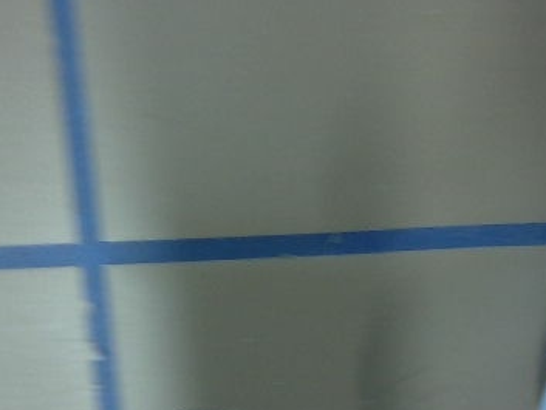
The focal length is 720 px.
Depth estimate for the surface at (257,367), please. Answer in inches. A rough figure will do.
13 in
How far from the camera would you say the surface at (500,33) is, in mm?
290 mm
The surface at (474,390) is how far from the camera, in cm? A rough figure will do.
32 cm
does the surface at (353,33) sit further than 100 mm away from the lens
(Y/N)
Y
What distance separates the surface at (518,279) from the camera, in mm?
309 mm
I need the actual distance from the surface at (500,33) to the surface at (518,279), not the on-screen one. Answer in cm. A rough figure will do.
11 cm
